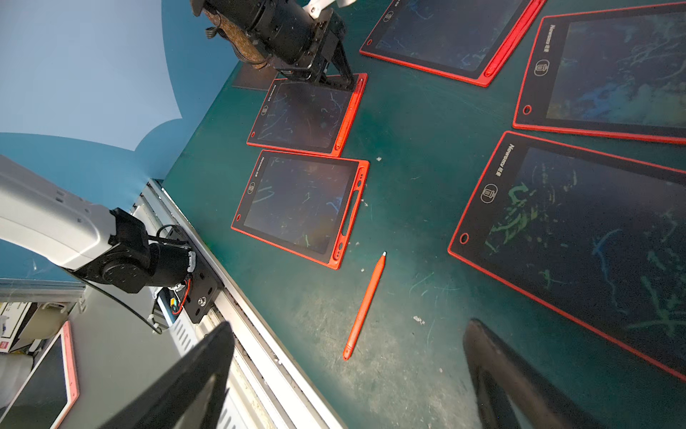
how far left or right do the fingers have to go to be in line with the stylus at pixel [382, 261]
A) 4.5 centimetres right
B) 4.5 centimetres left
A
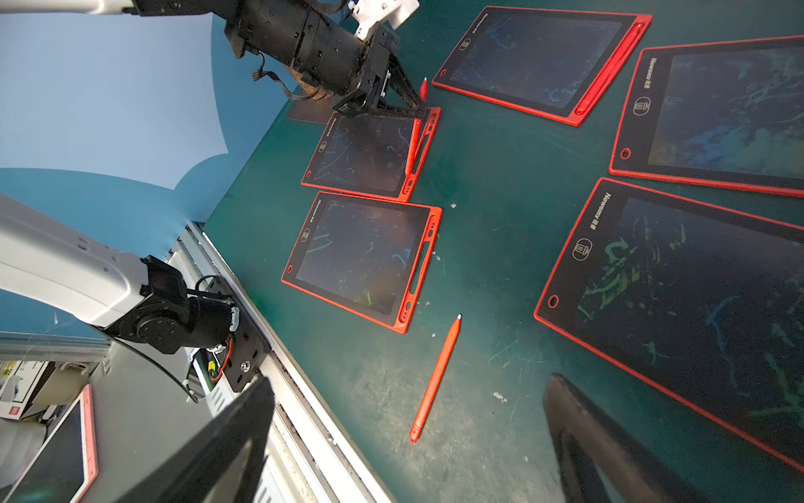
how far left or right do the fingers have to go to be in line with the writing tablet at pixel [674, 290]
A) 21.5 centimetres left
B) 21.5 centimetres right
B
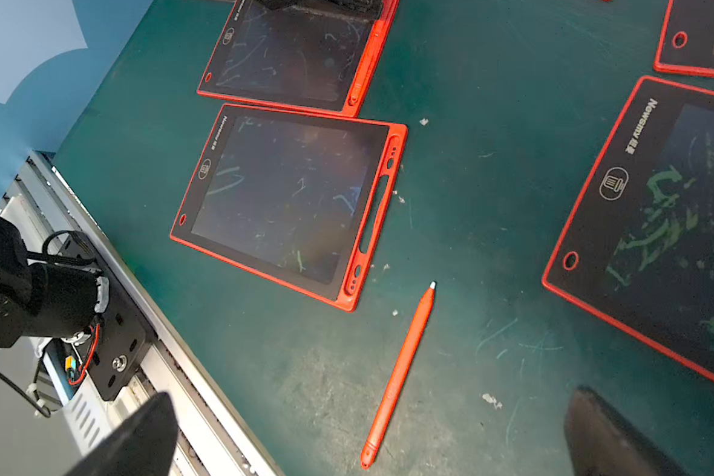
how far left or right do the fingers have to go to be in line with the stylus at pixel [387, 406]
1.6 centimetres right
